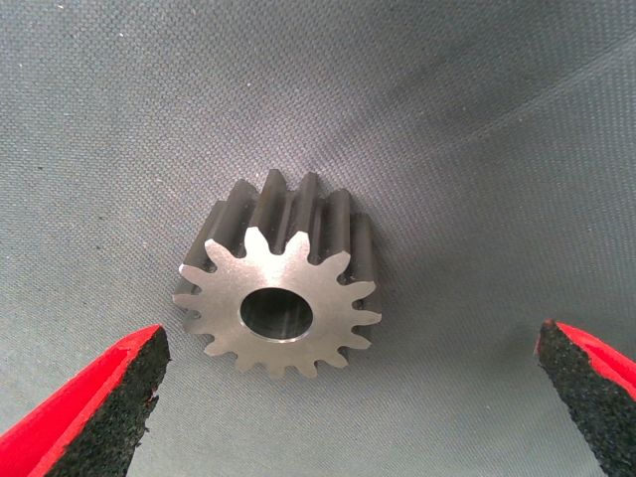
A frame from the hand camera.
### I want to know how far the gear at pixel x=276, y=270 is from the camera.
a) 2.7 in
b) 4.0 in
a

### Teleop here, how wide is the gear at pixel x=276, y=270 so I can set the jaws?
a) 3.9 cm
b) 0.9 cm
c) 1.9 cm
a

